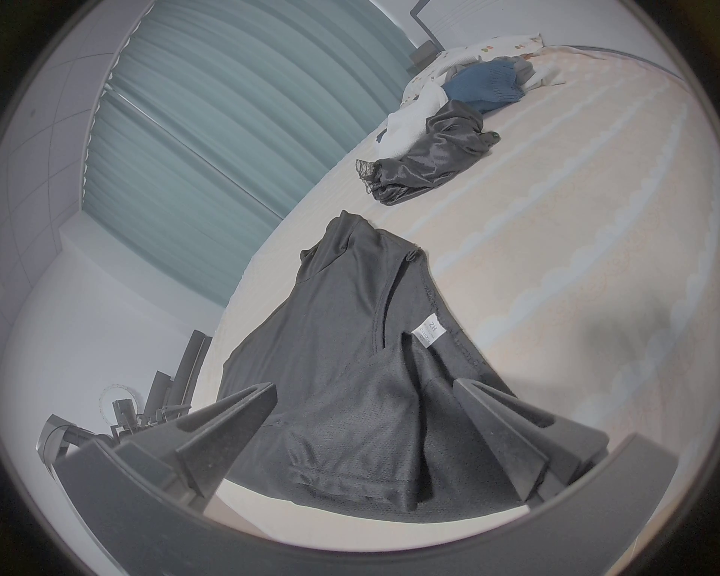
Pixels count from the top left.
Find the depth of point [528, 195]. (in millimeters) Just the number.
134
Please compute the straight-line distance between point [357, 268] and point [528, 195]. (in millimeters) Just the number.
204
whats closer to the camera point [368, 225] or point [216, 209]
point [368, 225]
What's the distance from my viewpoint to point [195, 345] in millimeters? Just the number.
1811
